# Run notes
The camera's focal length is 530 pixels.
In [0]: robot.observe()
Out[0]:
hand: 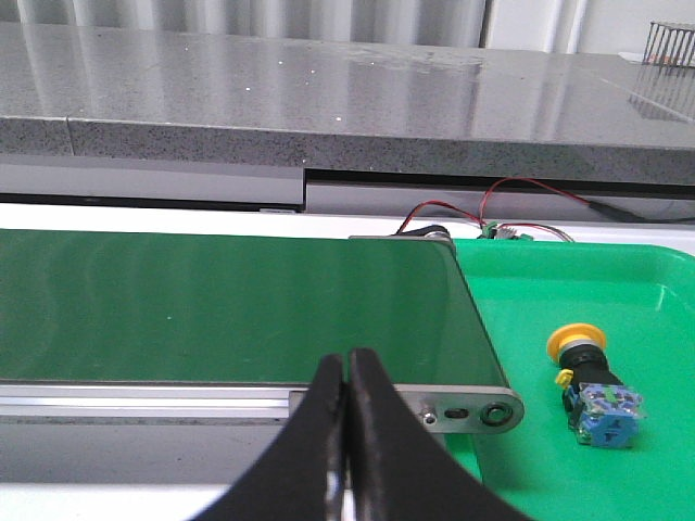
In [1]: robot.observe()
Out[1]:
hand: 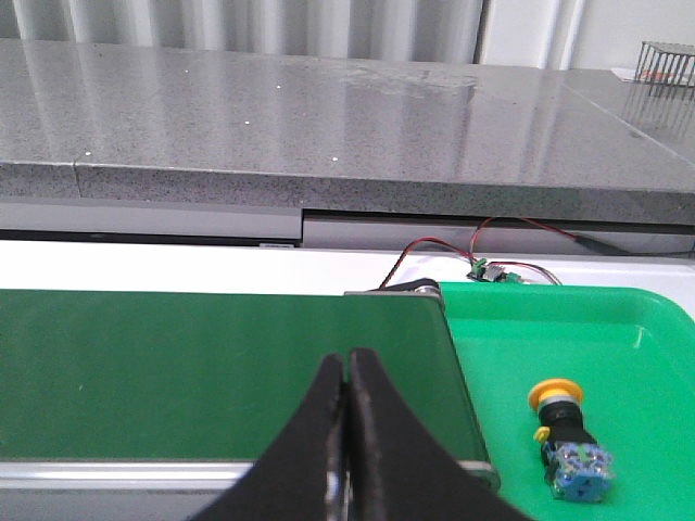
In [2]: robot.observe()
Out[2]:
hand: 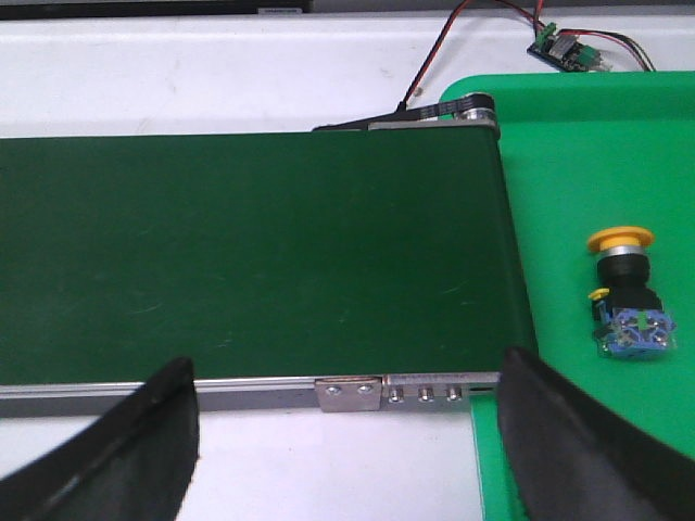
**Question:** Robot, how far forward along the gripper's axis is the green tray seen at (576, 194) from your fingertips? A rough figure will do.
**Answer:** about 27 centimetres

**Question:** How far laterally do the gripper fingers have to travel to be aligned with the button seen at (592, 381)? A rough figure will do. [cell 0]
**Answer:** 14 centimetres to the right

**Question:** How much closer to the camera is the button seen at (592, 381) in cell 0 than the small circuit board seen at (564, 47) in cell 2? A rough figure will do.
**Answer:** 10 centimetres

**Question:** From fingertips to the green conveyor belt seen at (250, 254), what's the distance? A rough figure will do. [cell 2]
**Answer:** about 18 centimetres

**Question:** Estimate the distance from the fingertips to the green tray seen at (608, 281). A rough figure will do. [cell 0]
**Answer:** about 42 centimetres

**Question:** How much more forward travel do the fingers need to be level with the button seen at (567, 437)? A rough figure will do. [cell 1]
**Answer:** about 19 centimetres

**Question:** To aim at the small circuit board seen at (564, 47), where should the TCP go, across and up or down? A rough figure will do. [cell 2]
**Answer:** 17 centimetres to the right and 7 centimetres up

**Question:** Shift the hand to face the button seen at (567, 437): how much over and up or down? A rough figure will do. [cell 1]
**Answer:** 14 centimetres to the right and 17 centimetres down

